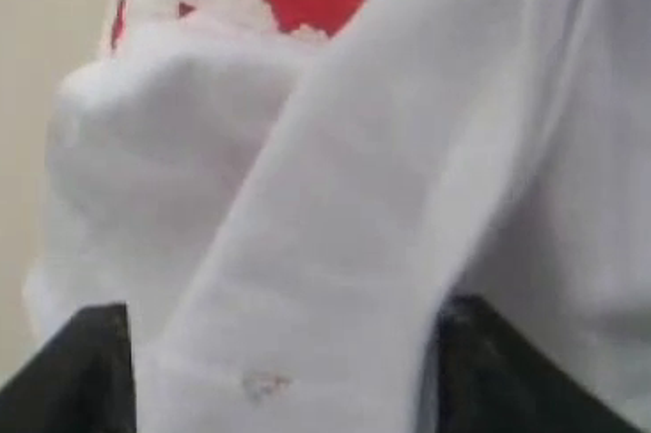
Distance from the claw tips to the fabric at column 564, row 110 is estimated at 2 in.
